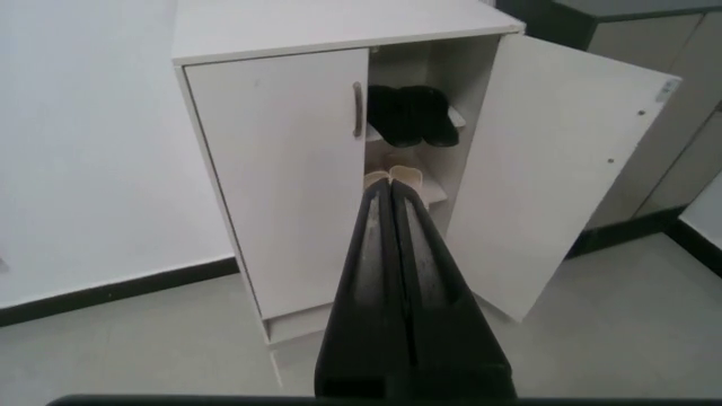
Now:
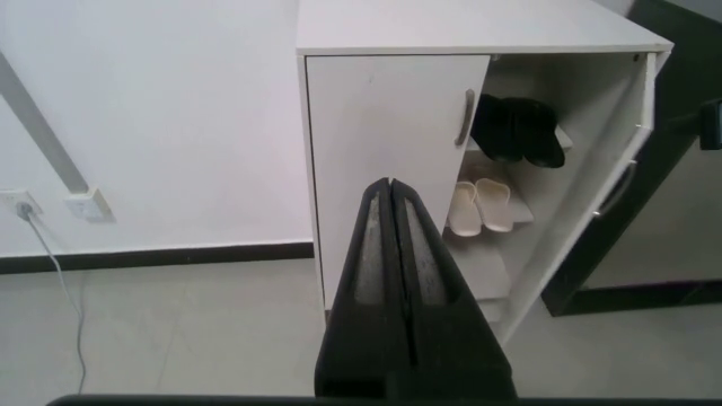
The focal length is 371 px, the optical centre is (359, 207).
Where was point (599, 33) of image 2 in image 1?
[464, 19]
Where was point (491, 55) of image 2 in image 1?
[369, 48]
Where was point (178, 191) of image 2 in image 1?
[83, 225]
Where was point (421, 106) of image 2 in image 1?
[312, 104]
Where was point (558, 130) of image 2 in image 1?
[452, 111]
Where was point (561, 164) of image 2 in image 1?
[456, 142]
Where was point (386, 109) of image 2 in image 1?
[278, 111]
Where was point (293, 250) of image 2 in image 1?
[220, 268]
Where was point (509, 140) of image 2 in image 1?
[407, 126]
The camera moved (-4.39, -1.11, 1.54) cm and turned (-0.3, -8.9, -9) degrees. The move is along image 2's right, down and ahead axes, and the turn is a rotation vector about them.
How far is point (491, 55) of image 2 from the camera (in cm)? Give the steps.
Match in image 1: (369, 48)
Lens distortion: small
Corrected for the turn = (369, 48) rotated by (0.3, 8.9, 9) degrees = (453, 50)
Parallax in x = 453 - 491 = -38 px
Pixels from centre = 453 - 359 = 94 px
Depth = (focal length * move right - pixels from centre * move ahead) / parallax = (371 * (-4.39) - 94 * 1.54) / (-38) = (-1628.69 - 144.76) / (-38) = -1773.45 / (-38) = 46.7 cm
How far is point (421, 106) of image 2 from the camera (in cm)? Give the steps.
Match in image 1: (312, 104)
Lens distortion: small
Corrected for the turn = (312, 104) rotated by (0.3, 8.9, 9) degrees = (386, 101)
Parallax in x = 386 - 421 = -35 px
Pixels from centre = 386 - 359 = 27 px
Depth = (focal length * move right - pixels from centre * move ahead) / parallax = (371 * (-4.39) - 27 * 1.54) / (-35) = (-1628.69 - 41.58) / (-35) = -1670.27 / (-35) = 47.7 cm
